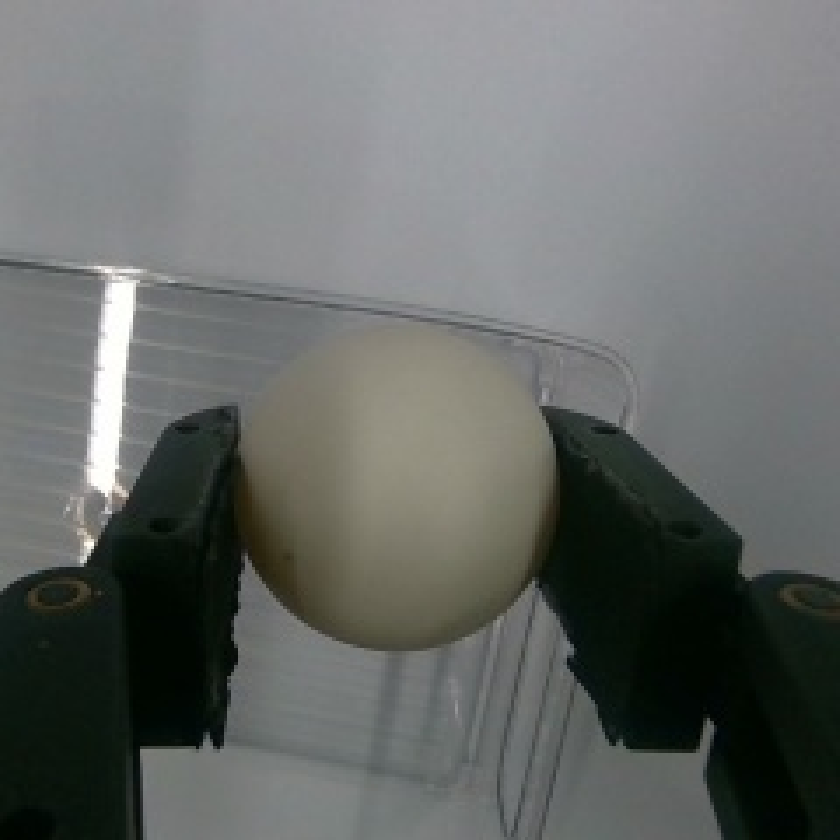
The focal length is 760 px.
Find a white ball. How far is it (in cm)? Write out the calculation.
Location: (397, 498)
Opposite edges: (397, 327), (397, 649)
Size in pixels = 649 - 327 = 322 px
Physical size ≈ 3.5 cm
Depth = focal length * physical size / size in pixels = 760 * 3.5 / 322 = 8.3 cm
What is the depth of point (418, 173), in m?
0.217
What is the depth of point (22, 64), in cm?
22.3
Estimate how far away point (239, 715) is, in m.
0.262
